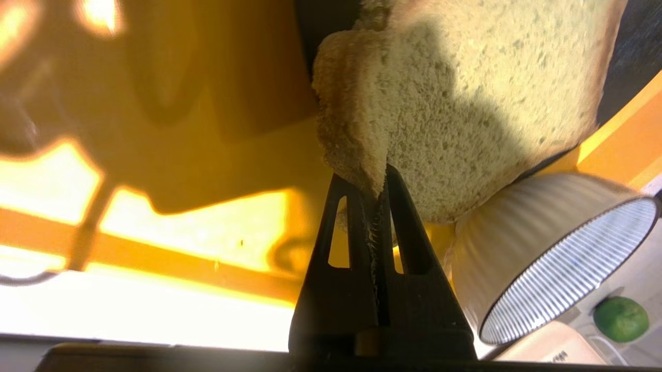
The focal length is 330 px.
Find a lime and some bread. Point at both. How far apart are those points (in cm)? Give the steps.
Lime: pixel (620, 319), depth ≈ 50.5 cm
Bread: pixel (465, 104), depth ≈ 13.6 cm
Offset in the image plane ≈ 45.6 cm
Depth offset = 50.5 - 13.6 = 36.9 cm
Total distance = √(offset in the image plane² + depth offset²) = √(45.6² + 36.9²) = 58.7 cm
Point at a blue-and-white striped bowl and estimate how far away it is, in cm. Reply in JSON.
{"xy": [558, 258], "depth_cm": 22.4}
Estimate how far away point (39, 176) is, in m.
0.103
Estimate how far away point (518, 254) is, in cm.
15.2
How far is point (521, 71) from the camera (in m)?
0.138
